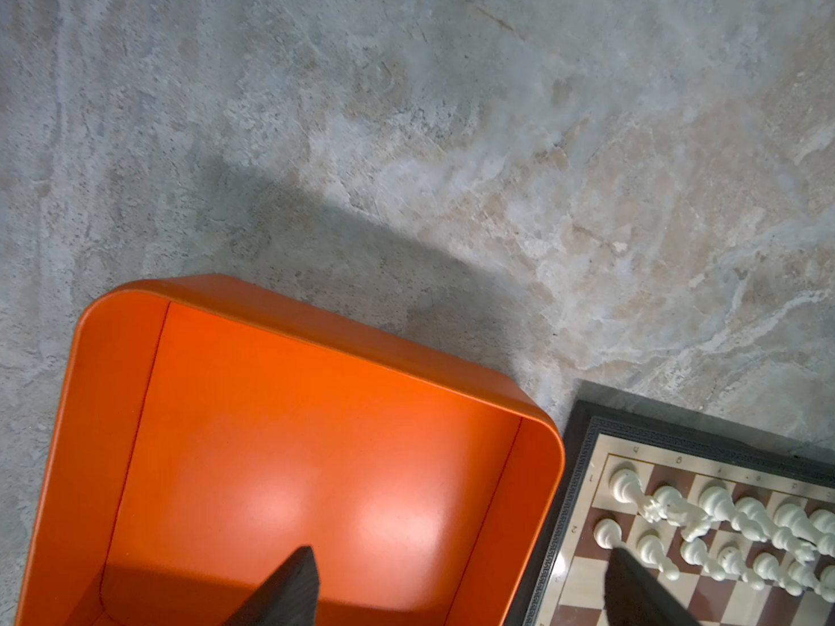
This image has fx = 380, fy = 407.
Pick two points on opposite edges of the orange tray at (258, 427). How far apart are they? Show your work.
Real span ≈ 18.3 cm
Edge pixels: (48, 462), (527, 560)
Apparent span = sqrt((527 - 48)^2 + (560 - 462)^2) = 489 px
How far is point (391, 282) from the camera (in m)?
0.195
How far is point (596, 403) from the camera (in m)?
0.225
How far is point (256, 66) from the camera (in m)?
0.167
